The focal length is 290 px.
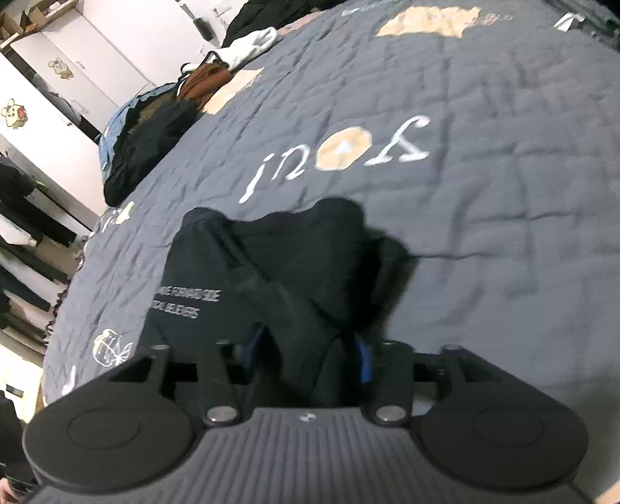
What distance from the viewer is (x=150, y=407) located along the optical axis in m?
0.053

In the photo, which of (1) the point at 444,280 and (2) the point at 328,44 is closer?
(1) the point at 444,280

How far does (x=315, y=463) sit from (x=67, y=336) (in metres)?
0.674

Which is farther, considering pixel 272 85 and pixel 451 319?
pixel 272 85

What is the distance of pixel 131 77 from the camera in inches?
64.93

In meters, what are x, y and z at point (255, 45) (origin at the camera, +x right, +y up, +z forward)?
(-0.152, 0.637, 0.671)

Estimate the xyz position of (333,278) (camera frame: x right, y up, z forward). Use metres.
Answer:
(0.012, -0.008, 0.129)

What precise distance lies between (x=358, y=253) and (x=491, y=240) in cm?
8.7

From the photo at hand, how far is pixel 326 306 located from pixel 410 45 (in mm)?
424

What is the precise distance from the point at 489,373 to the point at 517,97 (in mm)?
258

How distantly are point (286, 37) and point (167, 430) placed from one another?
0.986 meters

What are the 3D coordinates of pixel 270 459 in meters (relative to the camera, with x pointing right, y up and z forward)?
(-0.007, -0.037, 0.044)

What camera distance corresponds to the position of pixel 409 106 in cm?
24.5

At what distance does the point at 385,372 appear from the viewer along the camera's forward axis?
0.073 meters

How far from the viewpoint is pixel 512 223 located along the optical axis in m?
0.144

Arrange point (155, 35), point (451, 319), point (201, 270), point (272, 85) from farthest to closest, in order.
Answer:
point (155, 35) > point (272, 85) > point (201, 270) > point (451, 319)

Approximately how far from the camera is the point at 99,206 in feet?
5.267

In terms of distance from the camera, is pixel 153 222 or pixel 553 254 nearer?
pixel 553 254

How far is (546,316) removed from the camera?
0.358ft

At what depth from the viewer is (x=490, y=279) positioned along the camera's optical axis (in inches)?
5.41

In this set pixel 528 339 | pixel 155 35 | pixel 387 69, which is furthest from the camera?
pixel 155 35

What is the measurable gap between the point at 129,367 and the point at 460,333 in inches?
5.85

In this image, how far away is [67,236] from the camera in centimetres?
150.0
